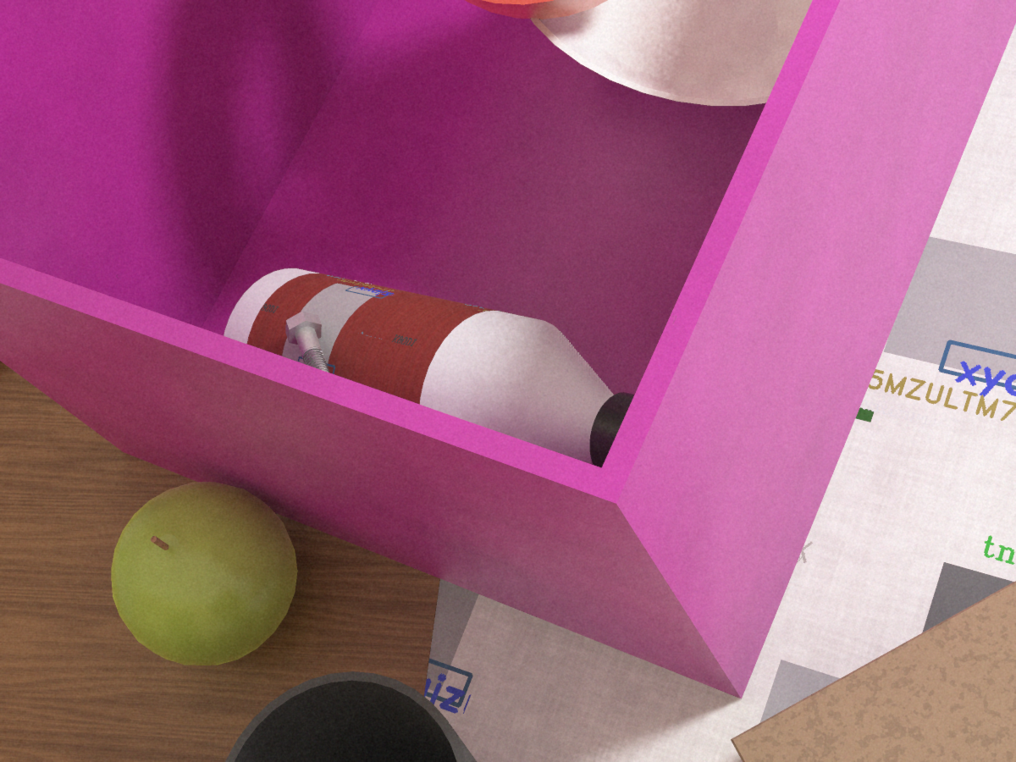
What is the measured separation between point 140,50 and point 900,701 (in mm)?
382

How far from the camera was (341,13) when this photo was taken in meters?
0.751

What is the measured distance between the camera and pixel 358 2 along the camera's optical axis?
761 mm

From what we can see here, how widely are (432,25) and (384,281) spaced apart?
0.137 metres

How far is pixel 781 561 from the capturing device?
0.584 m

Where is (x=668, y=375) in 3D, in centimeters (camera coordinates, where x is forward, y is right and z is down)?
(41.1, 4.2, -0.1)

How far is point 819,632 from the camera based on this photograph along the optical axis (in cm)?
59.6

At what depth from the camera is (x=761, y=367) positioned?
48.3cm

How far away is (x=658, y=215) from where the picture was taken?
68.4 centimetres

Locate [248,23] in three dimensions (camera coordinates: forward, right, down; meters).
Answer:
(0.690, -0.113, -0.156)

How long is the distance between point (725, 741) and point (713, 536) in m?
0.131

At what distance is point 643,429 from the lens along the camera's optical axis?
0.407 meters

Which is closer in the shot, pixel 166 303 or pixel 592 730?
pixel 592 730

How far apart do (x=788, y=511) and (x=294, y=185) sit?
0.300 m

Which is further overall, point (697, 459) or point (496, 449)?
point (697, 459)

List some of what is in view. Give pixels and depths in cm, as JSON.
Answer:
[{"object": "bolt", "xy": [307, 338], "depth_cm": 59.2}]

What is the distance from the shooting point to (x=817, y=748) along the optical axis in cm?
54.6

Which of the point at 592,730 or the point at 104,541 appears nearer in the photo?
the point at 592,730
